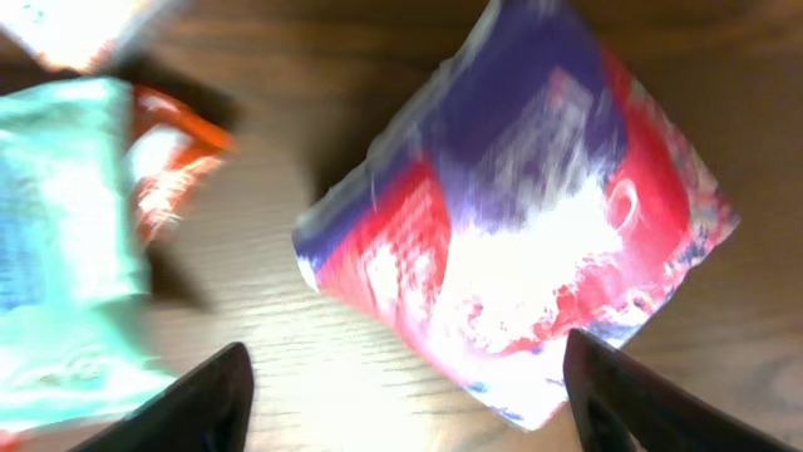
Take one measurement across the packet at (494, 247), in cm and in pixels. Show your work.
Actual span ≈ 11.7 cm
Opposite edges: (408, 345), (639, 85)
Apparent span = √((639 - 408)² + (345 - 85)²) = 348 px
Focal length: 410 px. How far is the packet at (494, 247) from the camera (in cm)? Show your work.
Depth = focal length × actual span / apparent span = 410 × 11.7 / 348 = 13.8 cm
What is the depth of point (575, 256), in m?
0.133
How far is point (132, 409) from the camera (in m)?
0.150
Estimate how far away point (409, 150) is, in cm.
12.9
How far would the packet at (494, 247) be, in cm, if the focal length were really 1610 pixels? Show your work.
Depth = focal length × actual span / apparent span = 1610 × 11.7 / 348 = 54.1 cm
